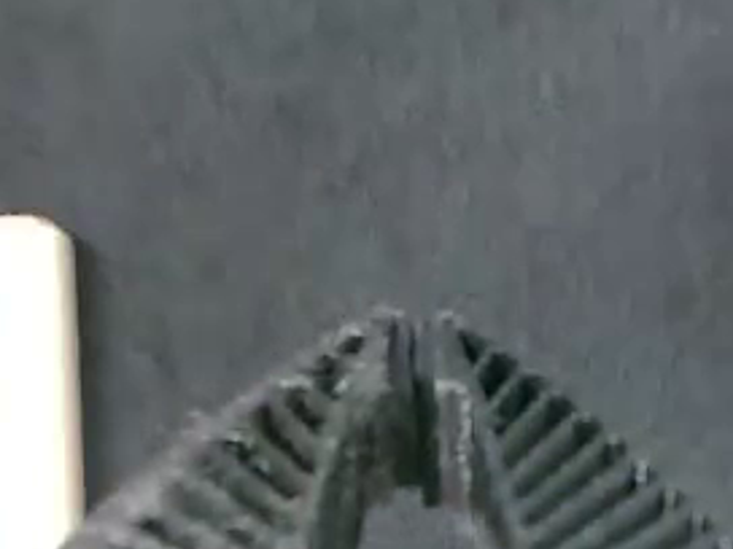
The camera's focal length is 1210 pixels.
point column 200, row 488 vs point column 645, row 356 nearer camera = point column 200, row 488
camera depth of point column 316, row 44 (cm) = 20
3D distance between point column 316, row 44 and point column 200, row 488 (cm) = 11
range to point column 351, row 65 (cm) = 20
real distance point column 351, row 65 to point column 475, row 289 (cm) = 4
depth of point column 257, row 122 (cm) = 20
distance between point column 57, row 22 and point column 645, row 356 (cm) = 11
